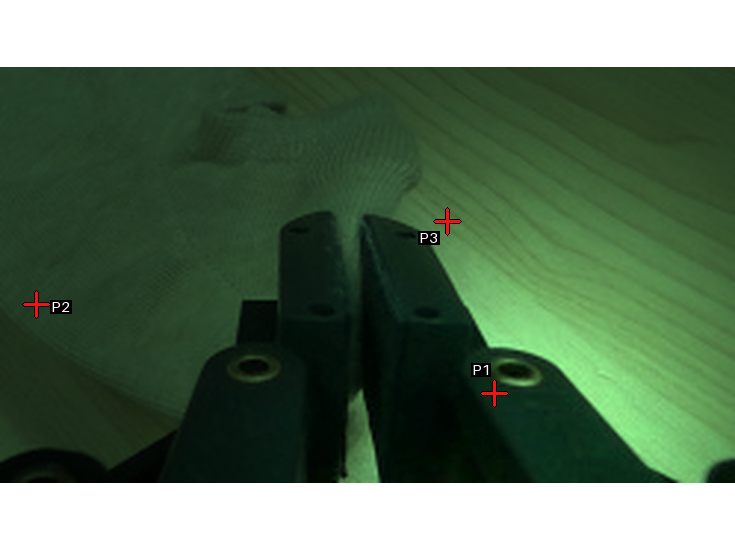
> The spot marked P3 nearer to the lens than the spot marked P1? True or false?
false
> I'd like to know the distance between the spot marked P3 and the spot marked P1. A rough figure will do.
10 cm
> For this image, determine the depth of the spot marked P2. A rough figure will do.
11 cm
